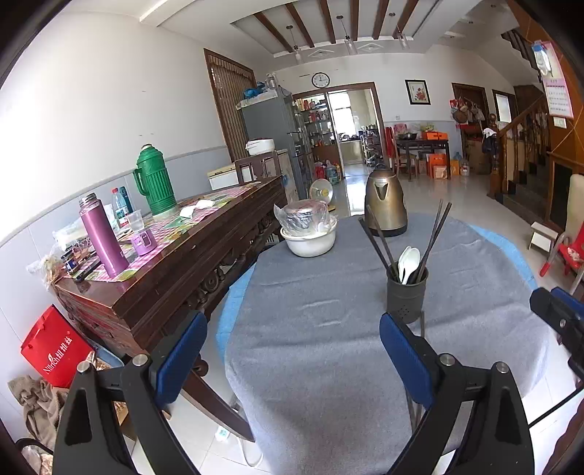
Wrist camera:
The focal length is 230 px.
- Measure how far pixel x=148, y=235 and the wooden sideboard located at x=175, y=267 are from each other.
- around 11.9 cm
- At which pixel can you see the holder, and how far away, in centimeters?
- x=407, y=296, 35.0 cm
